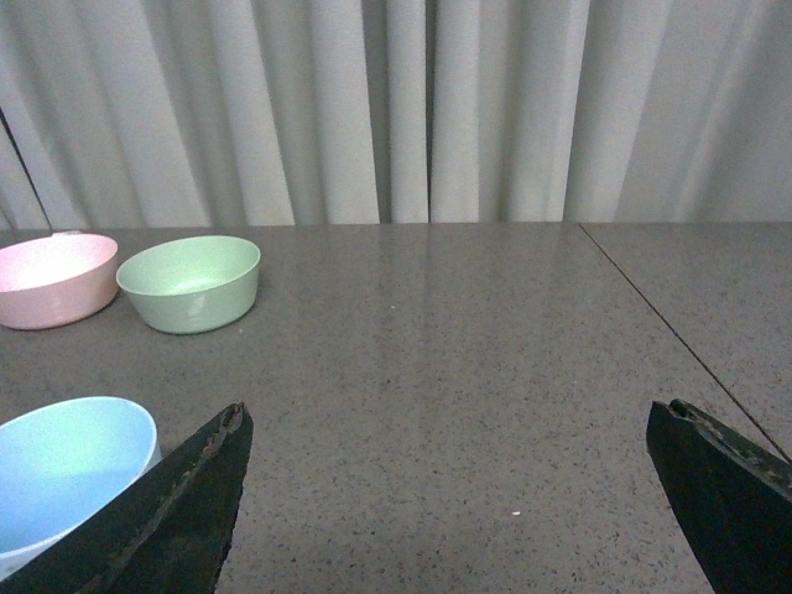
**How far in the gripper's pointing direction does the pink bowl at [45, 302] lie beyond the fingertips? (in cm)**
26.7cm in the pointing direction.

**How far across, left or right, is the pink bowl at [45, 302] from the jaws? (in cm)**
29.5cm left.

**Check whether the green bowl at [157, 279] sits less than 80cm away from the jaw tips.**
yes

